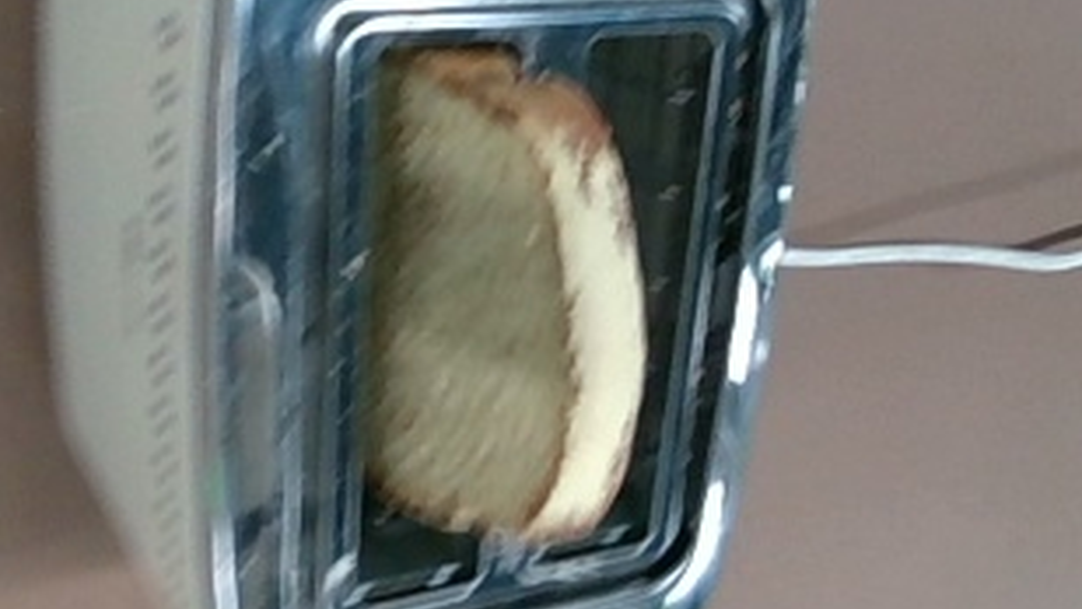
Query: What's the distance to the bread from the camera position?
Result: 27.8 centimeters.
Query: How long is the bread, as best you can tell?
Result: 9.8 centimeters.
